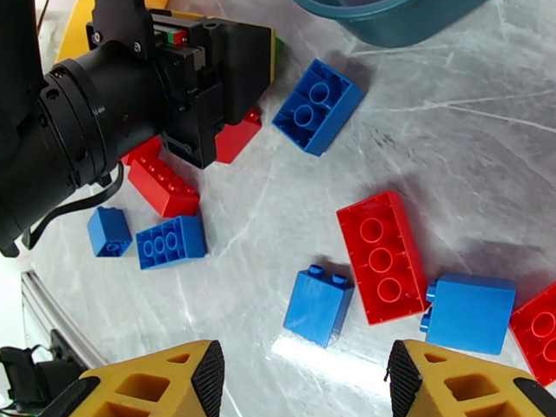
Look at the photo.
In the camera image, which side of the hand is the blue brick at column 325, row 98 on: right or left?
right
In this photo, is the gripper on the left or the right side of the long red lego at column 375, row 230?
left
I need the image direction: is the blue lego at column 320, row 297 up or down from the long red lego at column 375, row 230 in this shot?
down
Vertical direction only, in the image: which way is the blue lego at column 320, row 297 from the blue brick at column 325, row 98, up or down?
down
